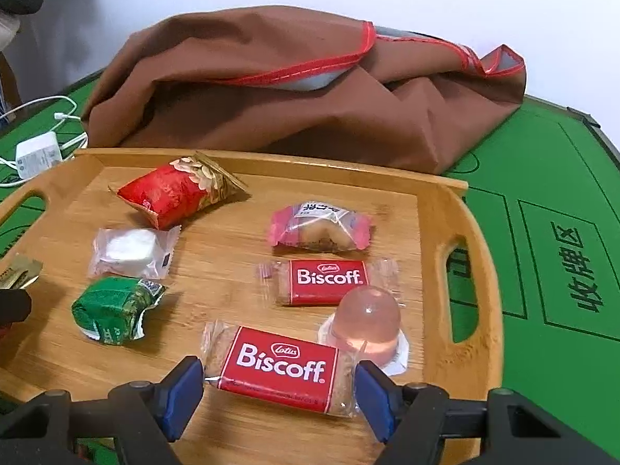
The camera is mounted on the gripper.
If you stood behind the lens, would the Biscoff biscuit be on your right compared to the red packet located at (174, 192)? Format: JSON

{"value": "yes"}

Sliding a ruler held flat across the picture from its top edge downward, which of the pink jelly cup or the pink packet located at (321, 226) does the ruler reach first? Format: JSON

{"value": "the pink packet"}

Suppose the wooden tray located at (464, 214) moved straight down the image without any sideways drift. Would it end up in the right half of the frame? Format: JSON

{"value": "yes"}

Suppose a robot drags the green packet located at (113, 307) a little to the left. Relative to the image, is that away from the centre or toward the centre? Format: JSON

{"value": "away from the centre"}

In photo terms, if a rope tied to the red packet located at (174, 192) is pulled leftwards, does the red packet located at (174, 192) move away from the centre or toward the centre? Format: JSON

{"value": "away from the centre"}

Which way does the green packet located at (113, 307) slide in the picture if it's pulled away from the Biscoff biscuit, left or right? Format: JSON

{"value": "left"}

